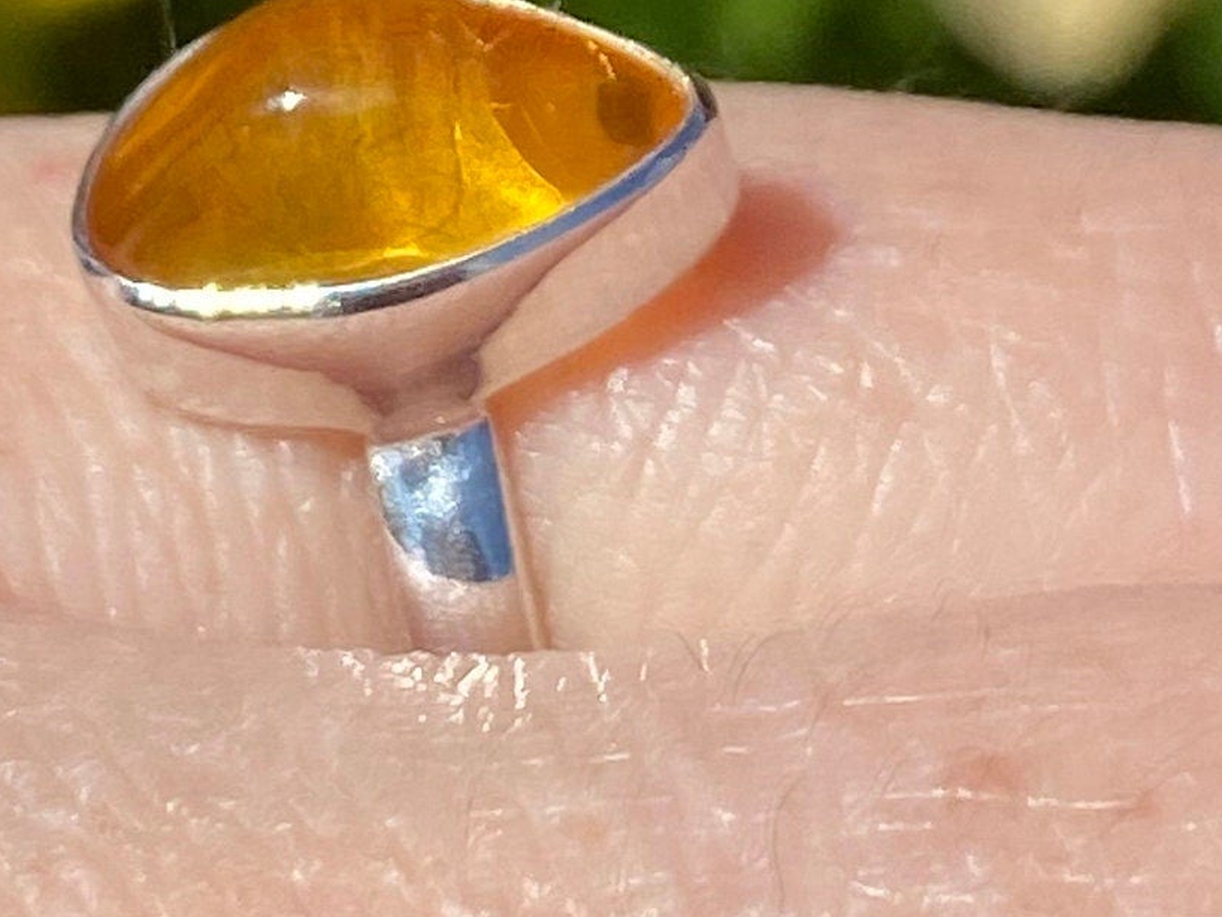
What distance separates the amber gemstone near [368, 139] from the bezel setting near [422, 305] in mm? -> Roughly 3 mm
